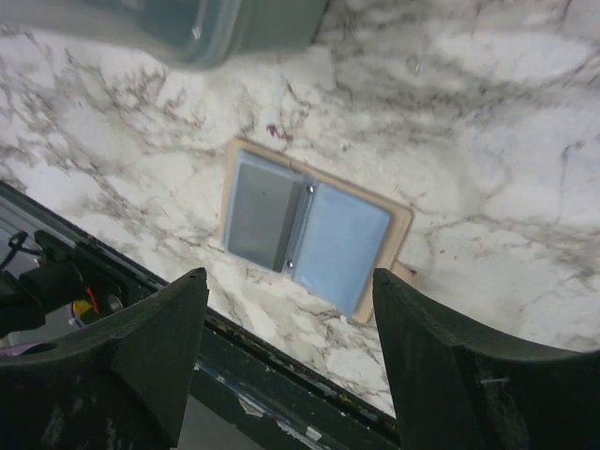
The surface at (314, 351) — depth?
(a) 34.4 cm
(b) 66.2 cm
a
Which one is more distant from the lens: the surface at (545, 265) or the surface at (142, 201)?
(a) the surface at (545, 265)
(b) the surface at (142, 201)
b
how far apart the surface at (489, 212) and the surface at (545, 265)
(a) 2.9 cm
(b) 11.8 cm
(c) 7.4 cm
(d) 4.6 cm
d
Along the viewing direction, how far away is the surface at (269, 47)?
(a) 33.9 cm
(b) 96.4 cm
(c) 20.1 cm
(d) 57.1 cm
c
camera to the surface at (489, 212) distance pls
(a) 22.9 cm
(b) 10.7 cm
a
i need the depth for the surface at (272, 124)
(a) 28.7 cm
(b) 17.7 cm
a
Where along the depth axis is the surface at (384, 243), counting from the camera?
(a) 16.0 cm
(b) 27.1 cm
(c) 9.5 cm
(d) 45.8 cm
b
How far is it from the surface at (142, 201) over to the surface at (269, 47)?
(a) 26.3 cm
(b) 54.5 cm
a
